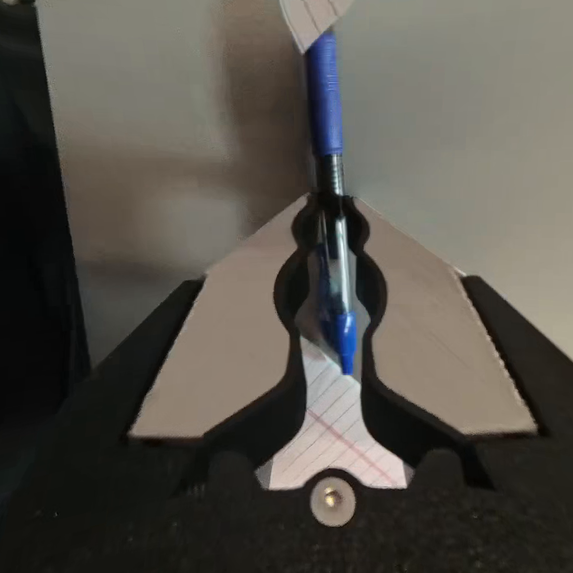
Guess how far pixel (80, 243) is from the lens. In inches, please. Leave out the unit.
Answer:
8.0
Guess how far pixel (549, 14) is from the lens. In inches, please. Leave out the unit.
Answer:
4.2
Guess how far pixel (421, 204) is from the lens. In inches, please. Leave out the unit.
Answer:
5.6
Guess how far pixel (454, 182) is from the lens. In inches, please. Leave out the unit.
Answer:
5.3
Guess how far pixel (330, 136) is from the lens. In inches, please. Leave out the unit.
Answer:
5.3
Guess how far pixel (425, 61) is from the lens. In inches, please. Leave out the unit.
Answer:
4.9
